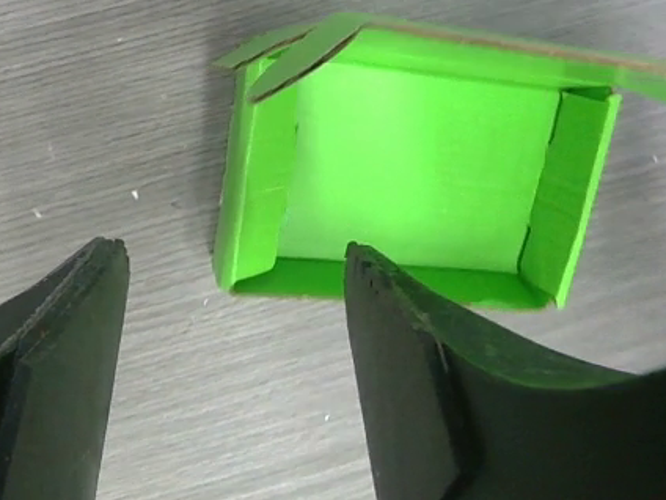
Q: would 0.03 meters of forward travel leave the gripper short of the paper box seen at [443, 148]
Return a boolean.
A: true
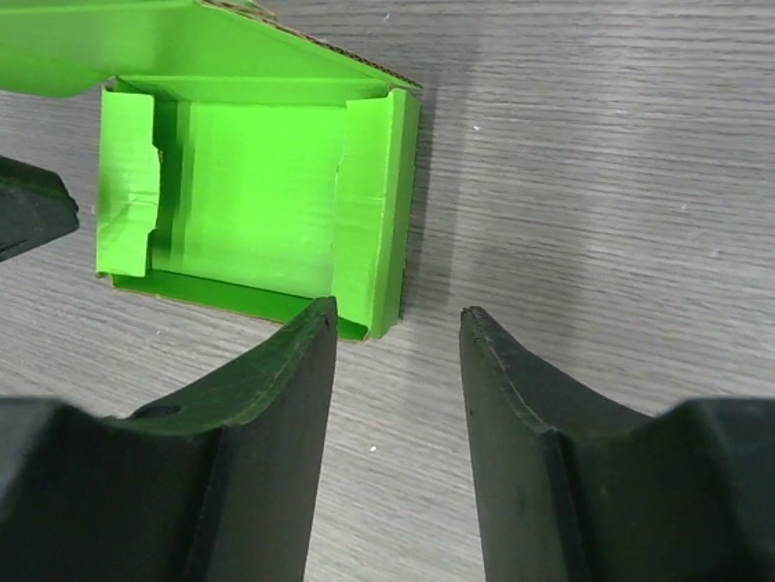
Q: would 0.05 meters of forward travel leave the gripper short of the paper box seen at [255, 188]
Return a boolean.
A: true
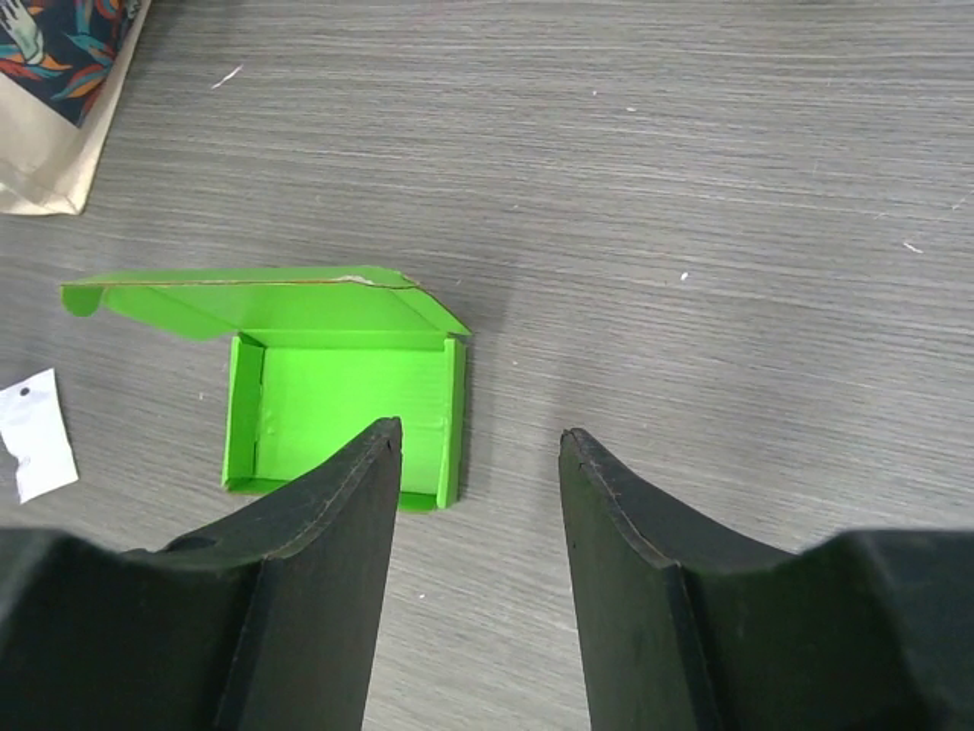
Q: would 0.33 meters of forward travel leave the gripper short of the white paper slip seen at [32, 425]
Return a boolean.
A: false
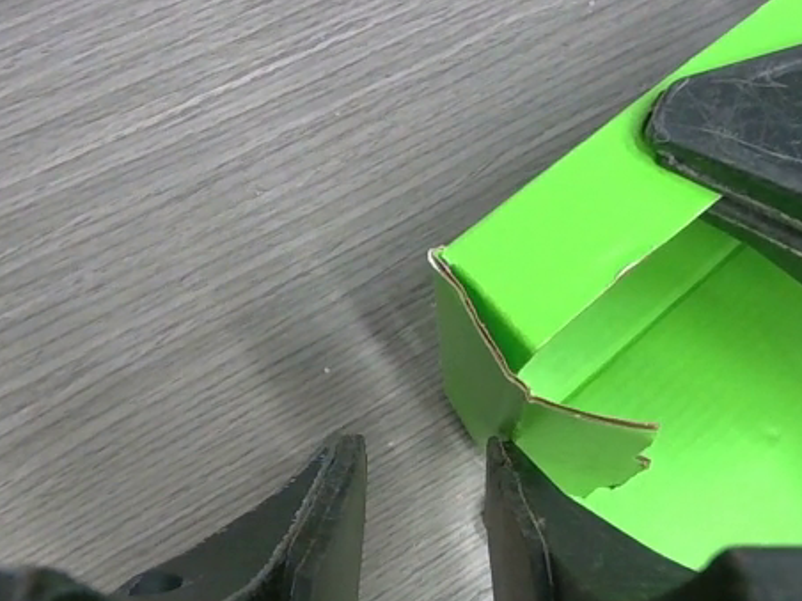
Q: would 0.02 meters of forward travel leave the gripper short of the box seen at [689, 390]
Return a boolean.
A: true
